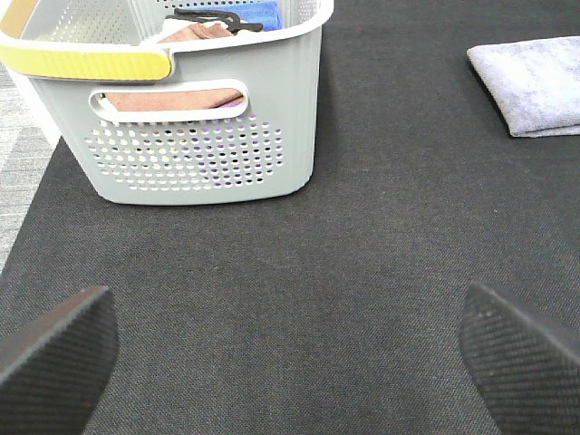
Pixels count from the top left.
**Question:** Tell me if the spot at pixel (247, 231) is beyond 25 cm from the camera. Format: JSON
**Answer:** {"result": true}

